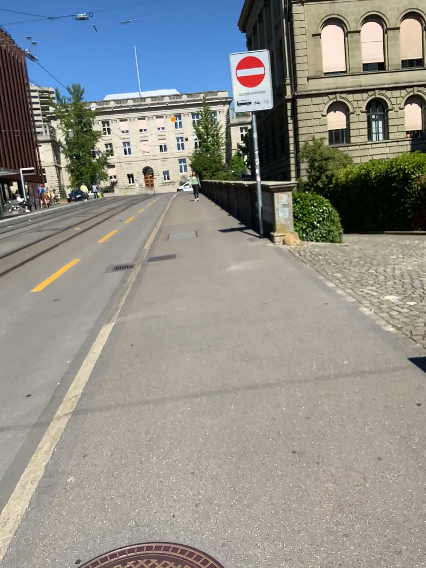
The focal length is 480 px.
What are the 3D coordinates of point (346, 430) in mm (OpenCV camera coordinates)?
(683, 765, 2457)

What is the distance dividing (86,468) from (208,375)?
1.14m

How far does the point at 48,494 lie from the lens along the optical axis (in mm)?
2250

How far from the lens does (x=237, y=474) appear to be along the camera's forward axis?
2211 mm

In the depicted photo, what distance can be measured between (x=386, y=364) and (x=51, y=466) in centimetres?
219

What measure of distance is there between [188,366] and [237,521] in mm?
1662

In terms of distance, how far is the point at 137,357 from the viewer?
3803 millimetres

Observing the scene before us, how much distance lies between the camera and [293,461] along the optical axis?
226 centimetres

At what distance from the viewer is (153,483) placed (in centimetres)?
222

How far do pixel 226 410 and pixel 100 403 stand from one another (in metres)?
0.86

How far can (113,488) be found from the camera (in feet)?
7.31

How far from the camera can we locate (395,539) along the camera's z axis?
5.73 feet

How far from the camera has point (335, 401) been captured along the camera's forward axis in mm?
2773

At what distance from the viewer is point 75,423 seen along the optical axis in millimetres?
2867

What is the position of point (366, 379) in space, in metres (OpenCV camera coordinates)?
(0.97, 0.62, 3.04)

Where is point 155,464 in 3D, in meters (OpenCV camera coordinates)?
(-0.29, 0.91, 2.38)
